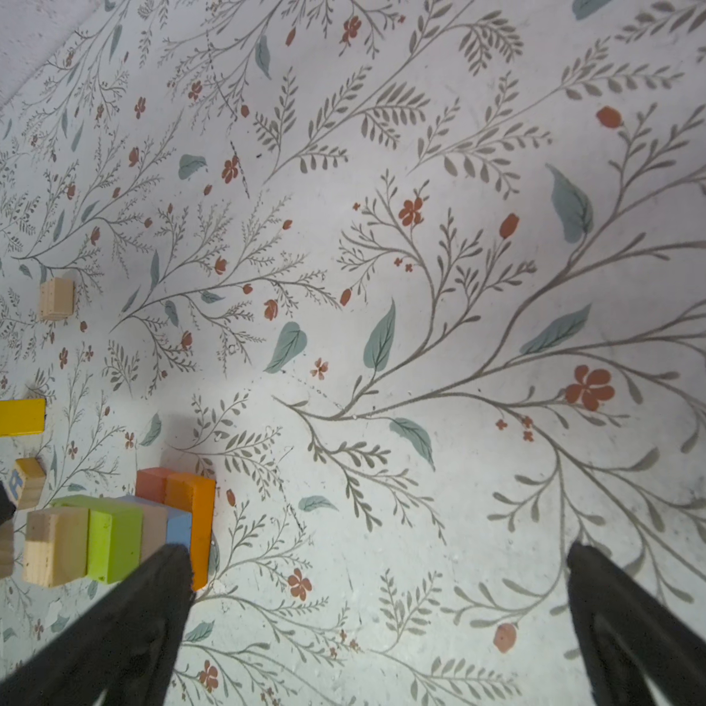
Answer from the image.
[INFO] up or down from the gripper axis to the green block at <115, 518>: Down.
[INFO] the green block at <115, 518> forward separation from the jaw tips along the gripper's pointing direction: 2.8in.
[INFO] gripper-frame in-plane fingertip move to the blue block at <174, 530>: 4.3in left and 3.7in down.
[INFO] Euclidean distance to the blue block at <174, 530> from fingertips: 6.7in.
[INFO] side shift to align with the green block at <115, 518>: 4.9in left.
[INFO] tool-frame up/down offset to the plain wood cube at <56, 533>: 2.7in down.
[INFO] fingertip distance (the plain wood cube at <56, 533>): 6.9in.
